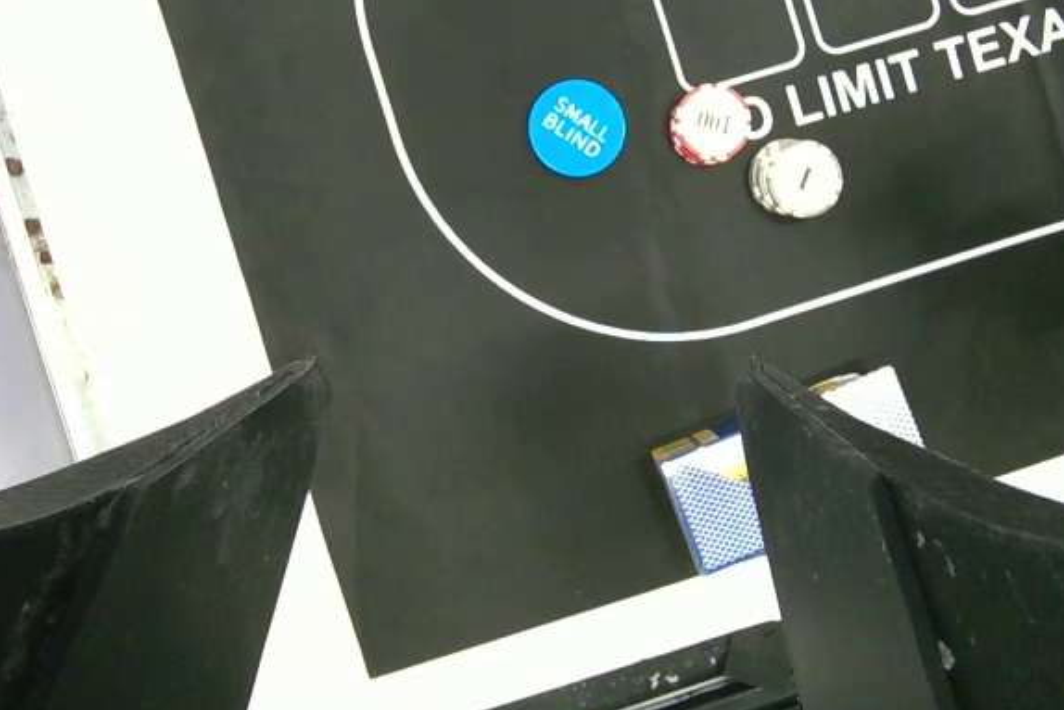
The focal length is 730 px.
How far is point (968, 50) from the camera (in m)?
0.393
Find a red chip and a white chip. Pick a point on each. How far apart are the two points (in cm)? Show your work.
Red chip: at (709, 123), depth ≈ 37.5 cm
White chip: at (796, 178), depth ≈ 37.5 cm
Offset in the image plane ≈ 5.3 cm
Depth offset = 37.5 - 37.5 = 0.0 cm
Straight-line distance = sqrt(offset in the image plane^2 + depth offset^2) = sqrt(5.3^2 + 0.0^2) = 5.3 cm
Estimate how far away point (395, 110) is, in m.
0.375
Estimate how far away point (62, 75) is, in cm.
36.6
